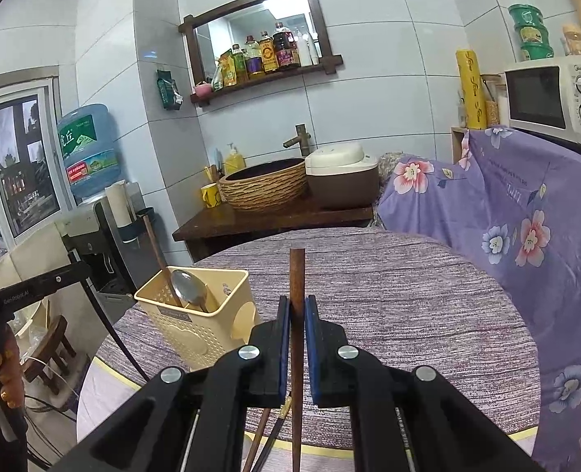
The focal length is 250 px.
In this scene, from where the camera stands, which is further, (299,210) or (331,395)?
(299,210)

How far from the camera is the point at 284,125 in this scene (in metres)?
1.155

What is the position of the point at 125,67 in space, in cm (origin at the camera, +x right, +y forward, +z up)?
(-72.8, 73.9, 73.9)

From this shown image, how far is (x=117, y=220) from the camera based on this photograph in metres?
0.818

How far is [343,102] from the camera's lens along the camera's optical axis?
105.3 centimetres

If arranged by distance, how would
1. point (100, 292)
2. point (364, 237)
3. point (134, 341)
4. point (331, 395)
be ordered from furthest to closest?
point (100, 292)
point (364, 237)
point (134, 341)
point (331, 395)

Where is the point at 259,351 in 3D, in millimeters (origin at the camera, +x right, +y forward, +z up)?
(-10, 78, -39)

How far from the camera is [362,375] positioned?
64mm

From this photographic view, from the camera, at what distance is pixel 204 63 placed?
106.7 cm

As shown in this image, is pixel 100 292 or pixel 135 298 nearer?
pixel 135 298

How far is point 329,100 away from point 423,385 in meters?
1.225

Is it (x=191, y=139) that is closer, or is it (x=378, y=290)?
(x=378, y=290)

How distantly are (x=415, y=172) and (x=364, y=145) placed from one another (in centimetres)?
48.9

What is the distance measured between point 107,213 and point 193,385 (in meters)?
1.012

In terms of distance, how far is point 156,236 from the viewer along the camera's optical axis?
1.090m

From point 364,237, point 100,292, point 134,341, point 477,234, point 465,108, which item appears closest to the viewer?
point 134,341

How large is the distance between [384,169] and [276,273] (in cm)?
61.3

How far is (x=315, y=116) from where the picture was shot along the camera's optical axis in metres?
1.108

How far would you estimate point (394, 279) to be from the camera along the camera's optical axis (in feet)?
1.390

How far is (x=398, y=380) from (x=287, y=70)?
3.856 feet

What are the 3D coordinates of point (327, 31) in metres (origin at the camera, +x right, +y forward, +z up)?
(0.168, 0.898, 0.972)

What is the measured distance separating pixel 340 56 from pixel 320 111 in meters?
0.297

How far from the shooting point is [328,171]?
0.732 meters
